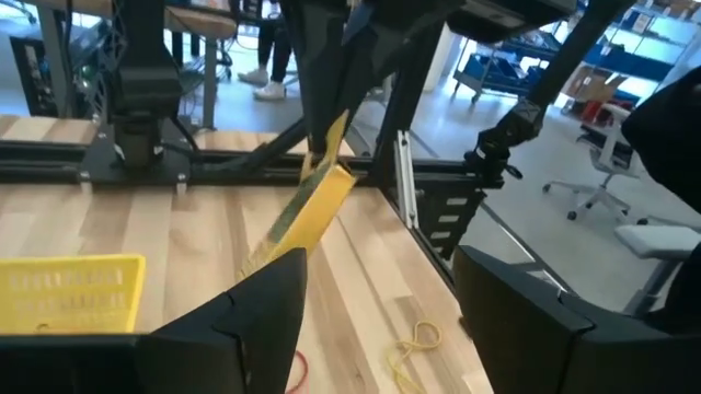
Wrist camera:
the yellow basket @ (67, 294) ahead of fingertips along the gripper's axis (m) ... 0.151
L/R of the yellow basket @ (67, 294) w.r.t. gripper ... left
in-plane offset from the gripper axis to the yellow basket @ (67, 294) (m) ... left by 0.249, then down by 0.119
